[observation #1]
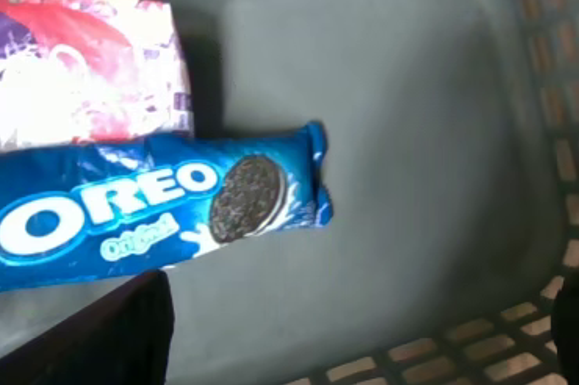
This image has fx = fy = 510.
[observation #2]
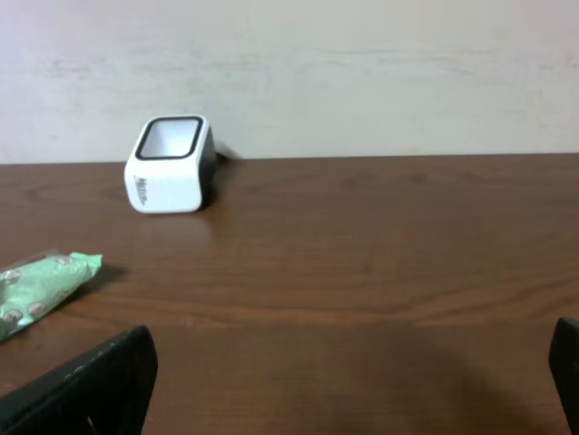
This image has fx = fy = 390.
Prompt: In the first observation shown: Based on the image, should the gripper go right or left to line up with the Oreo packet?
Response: left

